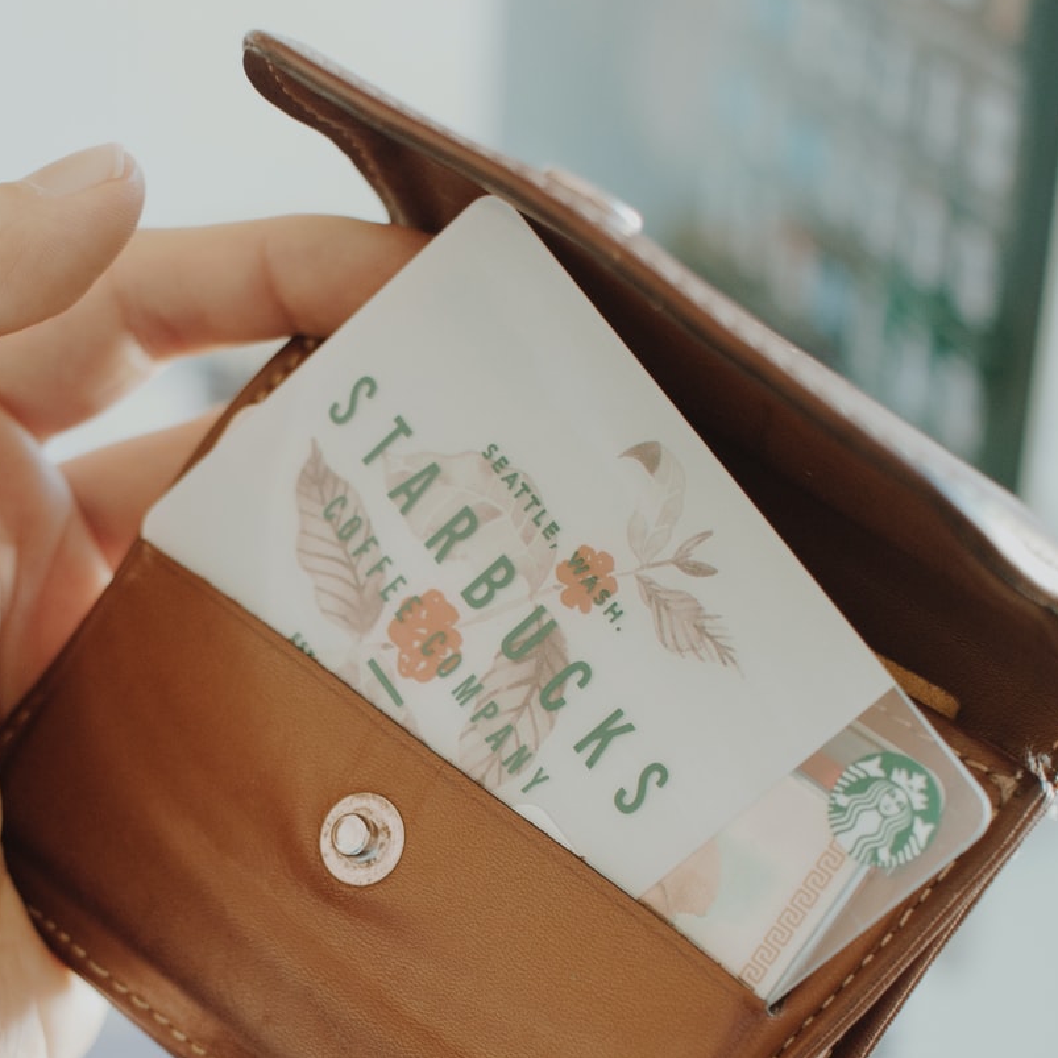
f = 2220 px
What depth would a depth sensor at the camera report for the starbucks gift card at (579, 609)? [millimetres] 271 mm
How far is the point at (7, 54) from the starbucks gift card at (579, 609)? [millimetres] 186 mm
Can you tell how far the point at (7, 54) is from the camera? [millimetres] 397 mm
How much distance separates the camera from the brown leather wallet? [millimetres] 274 mm
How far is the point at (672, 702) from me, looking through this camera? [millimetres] 265 mm
